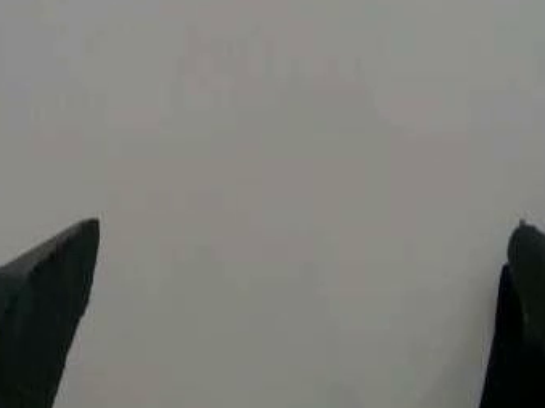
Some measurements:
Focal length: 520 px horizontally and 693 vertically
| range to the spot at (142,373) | 492 mm. |
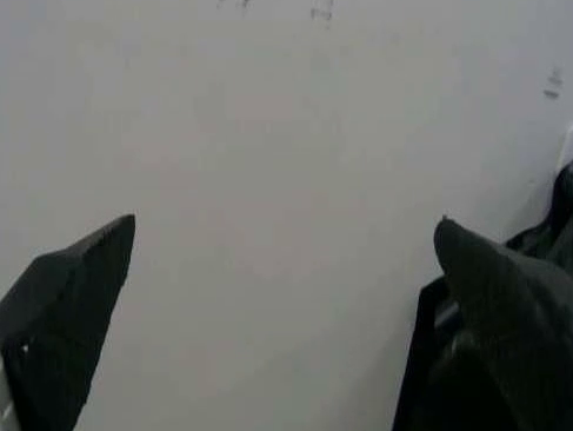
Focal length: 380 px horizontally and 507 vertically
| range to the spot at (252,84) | 476 mm. |
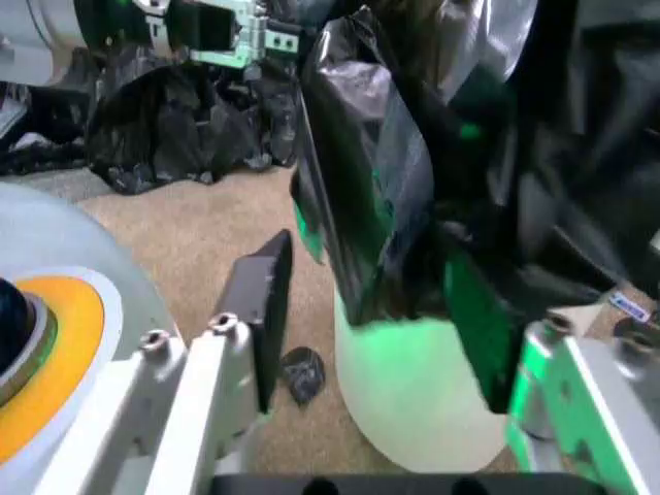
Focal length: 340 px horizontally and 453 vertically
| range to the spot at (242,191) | 735 mm. |
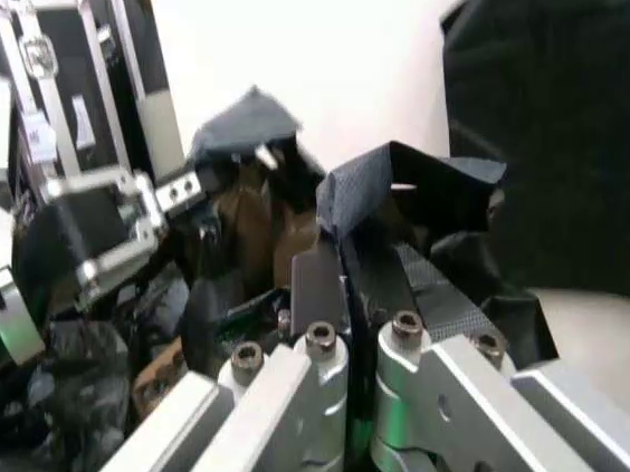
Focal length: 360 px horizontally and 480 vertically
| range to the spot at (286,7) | 581 mm. |
